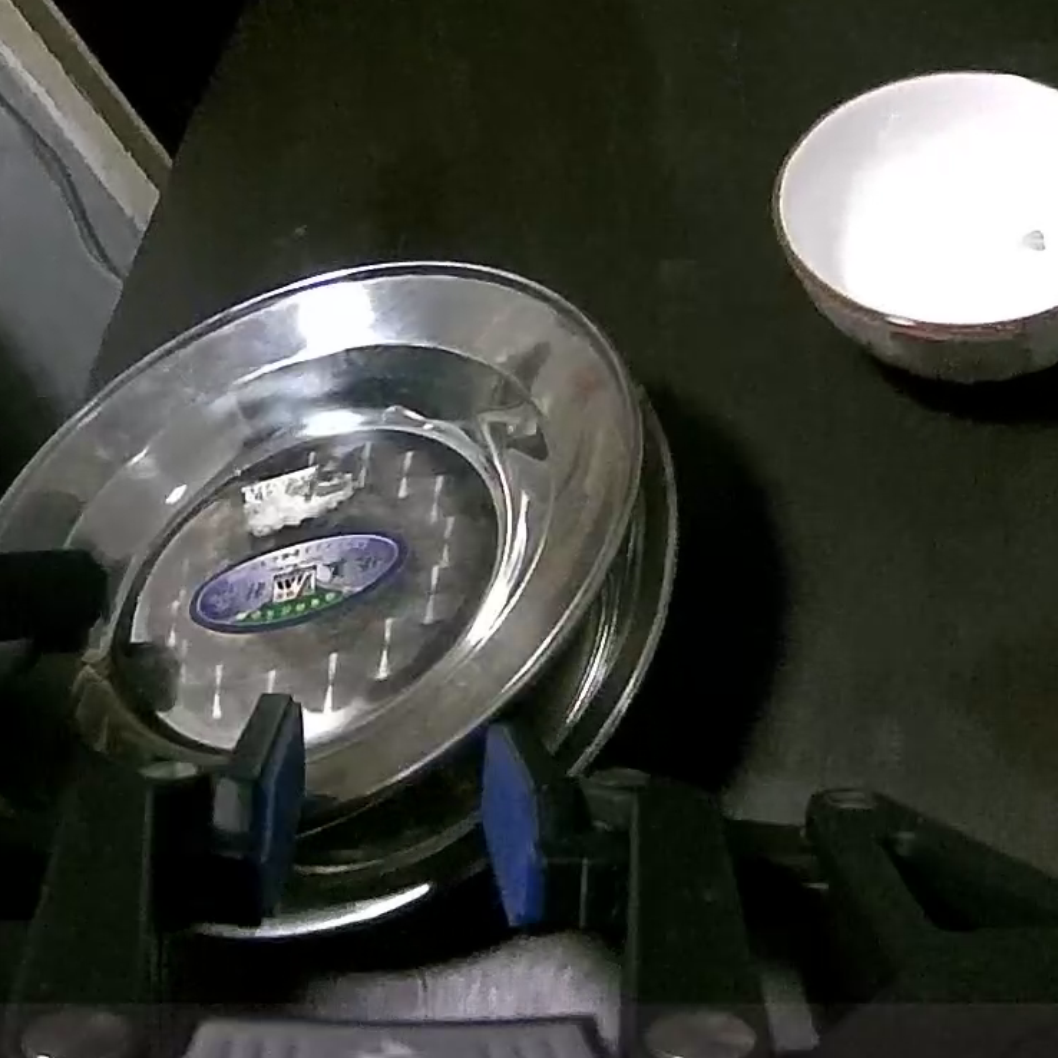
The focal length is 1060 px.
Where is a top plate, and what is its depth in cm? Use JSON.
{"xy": [363, 496], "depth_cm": 21.0}
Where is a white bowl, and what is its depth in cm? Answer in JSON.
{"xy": [961, 218], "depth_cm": 22.2}
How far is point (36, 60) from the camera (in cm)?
90.6
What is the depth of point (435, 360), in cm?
21.9
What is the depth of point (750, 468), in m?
0.224
